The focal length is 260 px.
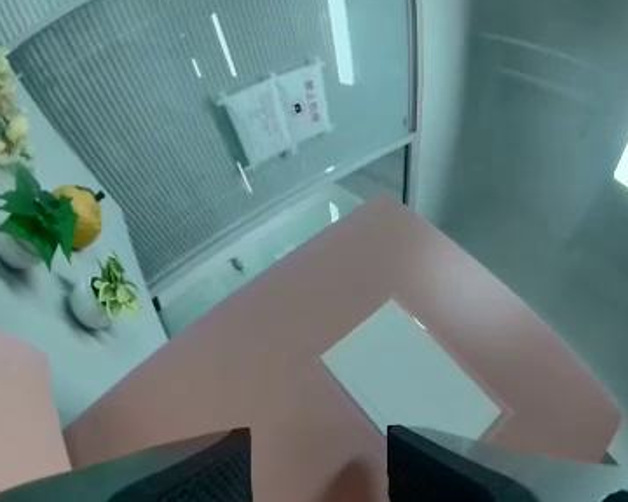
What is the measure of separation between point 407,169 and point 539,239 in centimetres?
161.0

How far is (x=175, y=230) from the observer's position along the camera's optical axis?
1148 mm

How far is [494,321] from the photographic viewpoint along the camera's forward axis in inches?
5.28

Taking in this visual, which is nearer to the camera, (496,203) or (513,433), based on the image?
(513,433)

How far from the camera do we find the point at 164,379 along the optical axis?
0.453ft

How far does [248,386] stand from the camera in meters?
0.130

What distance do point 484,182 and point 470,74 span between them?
3.625ft

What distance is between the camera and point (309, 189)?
4.806ft

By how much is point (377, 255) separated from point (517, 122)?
244.7 cm

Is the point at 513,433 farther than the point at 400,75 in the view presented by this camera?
No

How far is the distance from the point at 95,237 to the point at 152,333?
0.631ft

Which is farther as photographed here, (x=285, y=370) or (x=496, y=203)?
(x=496, y=203)

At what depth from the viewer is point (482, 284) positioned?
0.150 metres

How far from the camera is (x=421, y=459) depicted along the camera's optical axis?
0.191 ft

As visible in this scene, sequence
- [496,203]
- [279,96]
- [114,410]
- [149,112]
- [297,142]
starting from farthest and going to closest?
1. [496,203]
2. [297,142]
3. [279,96]
4. [149,112]
5. [114,410]

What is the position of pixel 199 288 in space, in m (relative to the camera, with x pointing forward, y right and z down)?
(2.396, -1.095, 0.335)

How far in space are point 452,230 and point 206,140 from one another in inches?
95.21

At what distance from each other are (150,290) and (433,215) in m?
2.353

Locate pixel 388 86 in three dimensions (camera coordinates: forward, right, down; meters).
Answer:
(1.388, 0.404, -0.943)

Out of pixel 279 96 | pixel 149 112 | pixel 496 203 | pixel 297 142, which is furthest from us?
pixel 496 203

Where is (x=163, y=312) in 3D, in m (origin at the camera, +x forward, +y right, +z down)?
(2.287, -1.454, 0.551)

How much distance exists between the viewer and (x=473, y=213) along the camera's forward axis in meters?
2.670

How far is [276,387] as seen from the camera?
0.128m
